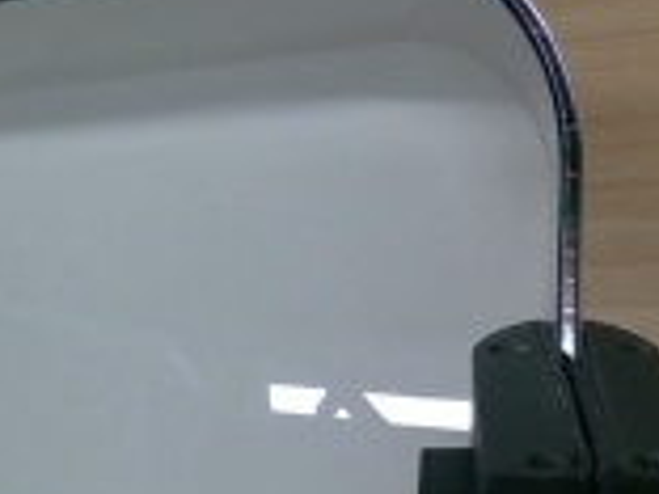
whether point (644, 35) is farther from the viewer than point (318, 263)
yes

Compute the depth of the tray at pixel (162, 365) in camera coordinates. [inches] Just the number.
5.9

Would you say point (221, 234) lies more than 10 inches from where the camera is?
no

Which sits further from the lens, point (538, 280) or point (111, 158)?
point (111, 158)

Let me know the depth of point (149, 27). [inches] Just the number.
6.0

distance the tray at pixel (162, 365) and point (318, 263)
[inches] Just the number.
1.3

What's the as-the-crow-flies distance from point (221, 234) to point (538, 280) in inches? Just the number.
2.3

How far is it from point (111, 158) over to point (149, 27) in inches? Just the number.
1.1

